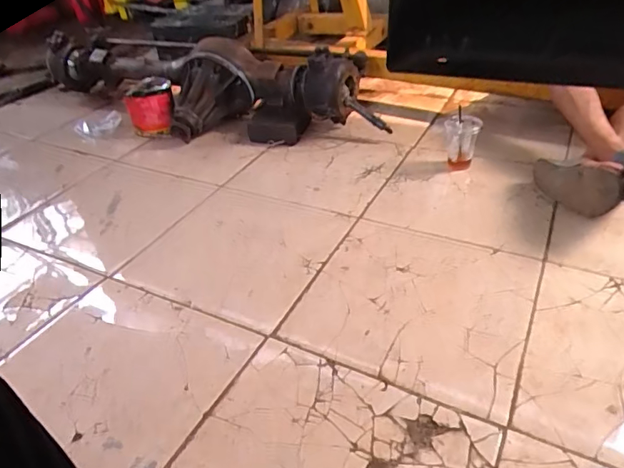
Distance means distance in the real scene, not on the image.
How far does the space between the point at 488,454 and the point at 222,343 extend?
43.7 cm

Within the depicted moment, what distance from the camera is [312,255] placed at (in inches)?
38.34

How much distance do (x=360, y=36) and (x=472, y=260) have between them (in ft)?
2.87

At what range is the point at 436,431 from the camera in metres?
0.69

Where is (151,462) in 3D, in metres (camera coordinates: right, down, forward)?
(-0.217, 0.310, 0.649)

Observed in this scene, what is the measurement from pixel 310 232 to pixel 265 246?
0.10 m

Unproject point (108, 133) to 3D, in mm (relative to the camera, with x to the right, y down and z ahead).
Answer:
(-559, -275, 1312)

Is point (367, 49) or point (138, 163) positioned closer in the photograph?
point (138, 163)

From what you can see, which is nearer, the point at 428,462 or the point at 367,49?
the point at 428,462

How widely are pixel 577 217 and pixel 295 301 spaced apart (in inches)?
25.50

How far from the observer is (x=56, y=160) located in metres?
1.26

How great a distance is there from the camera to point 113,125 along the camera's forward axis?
134.4 centimetres

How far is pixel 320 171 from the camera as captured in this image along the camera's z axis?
3.941 feet

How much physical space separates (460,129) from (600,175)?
1.046ft

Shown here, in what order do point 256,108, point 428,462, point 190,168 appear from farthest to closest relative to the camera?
1. point 256,108
2. point 190,168
3. point 428,462

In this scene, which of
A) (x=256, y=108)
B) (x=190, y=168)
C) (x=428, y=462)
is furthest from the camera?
(x=256, y=108)

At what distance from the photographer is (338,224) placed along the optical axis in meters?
1.06

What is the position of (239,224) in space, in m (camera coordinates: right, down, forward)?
(-0.159, -0.021, 1.053)

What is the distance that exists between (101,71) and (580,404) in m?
1.47

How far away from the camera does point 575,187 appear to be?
99.8 cm

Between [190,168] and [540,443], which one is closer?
[540,443]

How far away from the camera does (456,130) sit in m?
1.13

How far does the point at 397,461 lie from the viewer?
0.65 meters
